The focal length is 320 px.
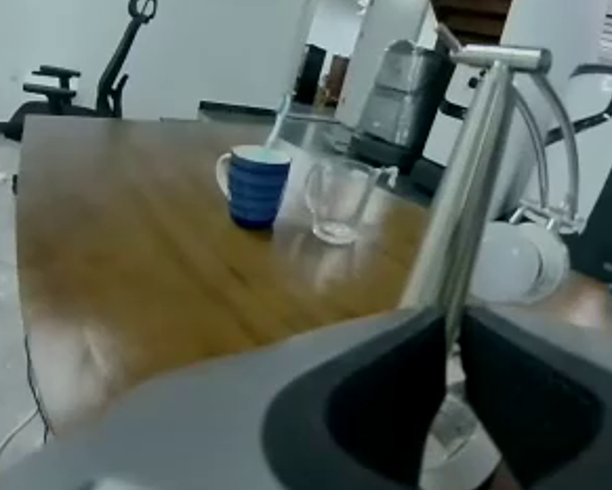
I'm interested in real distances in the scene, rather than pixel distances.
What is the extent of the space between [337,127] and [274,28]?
118.4cm

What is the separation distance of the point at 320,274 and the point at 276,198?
0.376 ft

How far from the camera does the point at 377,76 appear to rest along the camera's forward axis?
2138 mm

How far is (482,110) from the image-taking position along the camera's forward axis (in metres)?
0.11

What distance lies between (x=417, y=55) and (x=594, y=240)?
169.7cm

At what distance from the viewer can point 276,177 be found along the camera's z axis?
0.40 m

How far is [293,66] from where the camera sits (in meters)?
3.04

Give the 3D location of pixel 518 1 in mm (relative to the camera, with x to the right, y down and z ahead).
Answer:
(728, -905, 756)

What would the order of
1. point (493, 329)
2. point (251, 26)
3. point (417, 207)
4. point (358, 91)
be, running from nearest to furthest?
point (493, 329) < point (417, 207) < point (251, 26) < point (358, 91)

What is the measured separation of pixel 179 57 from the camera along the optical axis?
2455mm

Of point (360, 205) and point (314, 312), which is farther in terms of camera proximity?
point (360, 205)

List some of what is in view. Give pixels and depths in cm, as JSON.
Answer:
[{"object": "pole", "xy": [478, 169], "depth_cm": 11.4}]

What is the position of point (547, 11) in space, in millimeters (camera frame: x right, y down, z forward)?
(922, -942, 786)

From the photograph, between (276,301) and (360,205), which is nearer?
(276,301)

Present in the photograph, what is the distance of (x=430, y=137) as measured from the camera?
1.78m

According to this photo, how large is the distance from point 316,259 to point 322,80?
13.646ft

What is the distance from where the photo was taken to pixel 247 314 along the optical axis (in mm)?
300

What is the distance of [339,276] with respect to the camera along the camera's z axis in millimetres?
368
